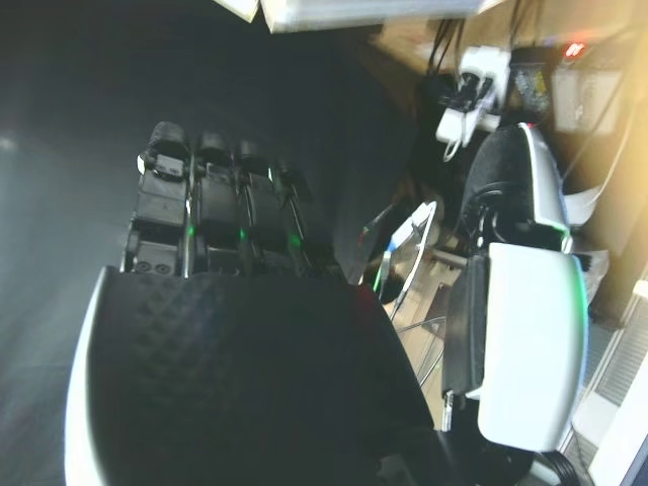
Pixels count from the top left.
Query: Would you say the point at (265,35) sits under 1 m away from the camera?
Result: Yep
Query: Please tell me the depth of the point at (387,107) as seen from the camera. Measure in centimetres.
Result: 86.1 cm
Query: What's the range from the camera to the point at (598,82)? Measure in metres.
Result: 0.444 m
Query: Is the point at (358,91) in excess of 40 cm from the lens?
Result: Yep
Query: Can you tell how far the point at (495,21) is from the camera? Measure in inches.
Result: 21.1 in
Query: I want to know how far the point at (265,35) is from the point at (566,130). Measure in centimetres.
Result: 60.0 cm
